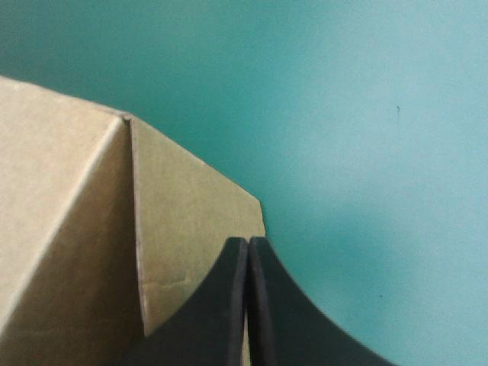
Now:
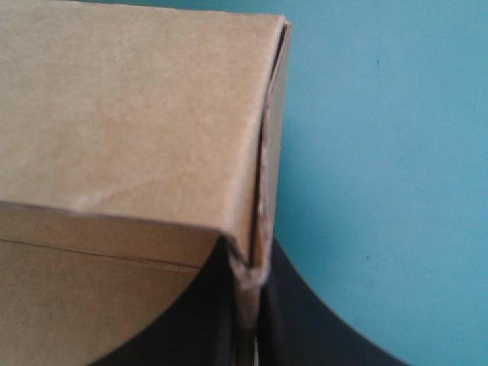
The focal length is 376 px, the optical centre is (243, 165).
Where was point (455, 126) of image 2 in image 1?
[465, 189]
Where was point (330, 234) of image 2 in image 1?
[338, 284]
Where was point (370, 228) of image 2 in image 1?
[378, 282]
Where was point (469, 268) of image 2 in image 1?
[477, 332]
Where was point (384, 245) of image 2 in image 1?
[391, 300]
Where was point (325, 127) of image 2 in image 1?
[337, 181]
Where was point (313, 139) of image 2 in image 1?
[326, 191]
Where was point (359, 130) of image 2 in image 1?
[370, 186]
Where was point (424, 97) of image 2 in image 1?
[434, 159]
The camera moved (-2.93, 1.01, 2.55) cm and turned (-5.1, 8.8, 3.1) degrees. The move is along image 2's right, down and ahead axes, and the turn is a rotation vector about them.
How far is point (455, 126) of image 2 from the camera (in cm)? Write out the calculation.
Match in image 1: (465, 189)
Lens distortion: small
Without the rotation = (465, 189) rotated by (5.1, -8.8, -3.1) degrees = (393, 145)
Shift in x = 393 - 455 = -62 px
Pixels from centre = 393 - 243 = 150 px
Depth = (focal length × move right - pixels from centre × move ahead) / shift = (376 × (-2.93) - 150 × 2.55) / (-62) = (-1101.68 - 382.5) / (-62) = -1484.18 / (-62) = 23.9 cm
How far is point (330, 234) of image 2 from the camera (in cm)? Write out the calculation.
Match in image 1: (338, 284)
Lens distortion: small
Without the rotation = (338, 284) rotated by (5.1, -8.8, -3.1) degrees = (282, 242)
Shift in x = 282 - 330 = -48 px
Pixels from centre = 282 - 243 = 39 px
Depth = (focal length × move right - pixels from centre × move ahead) / shift = (376 × (-2.93) - 39 × 2.55) / (-48) = (-1101.68 - 99.45) / (-48) = -1201.13 / (-48) = 25.0 cm
